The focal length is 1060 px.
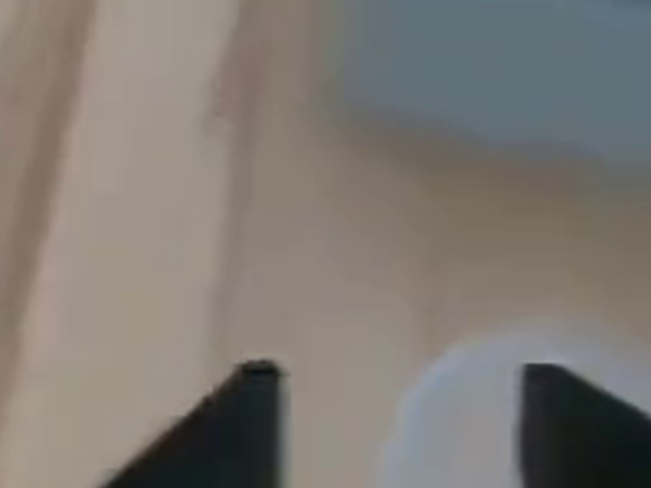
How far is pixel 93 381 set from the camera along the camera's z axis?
0.248 m

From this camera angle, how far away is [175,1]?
29.2 centimetres

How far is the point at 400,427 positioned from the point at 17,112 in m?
0.126

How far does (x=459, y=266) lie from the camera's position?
0.269 meters

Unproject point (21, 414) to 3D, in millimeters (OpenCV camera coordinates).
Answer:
(-70, 39, 243)

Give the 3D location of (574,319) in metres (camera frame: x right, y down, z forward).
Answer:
(0.062, 0.019, 0.267)

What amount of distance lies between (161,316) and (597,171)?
12.1cm

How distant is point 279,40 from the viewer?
291mm

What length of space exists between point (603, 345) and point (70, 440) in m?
0.131

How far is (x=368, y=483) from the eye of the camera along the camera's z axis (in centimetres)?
24.6

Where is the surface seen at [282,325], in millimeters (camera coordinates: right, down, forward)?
(-10, 20, 258)

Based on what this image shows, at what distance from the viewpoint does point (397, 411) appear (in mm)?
253

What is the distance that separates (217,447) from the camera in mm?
83

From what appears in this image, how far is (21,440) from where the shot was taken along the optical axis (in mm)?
241

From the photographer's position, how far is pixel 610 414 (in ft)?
0.296
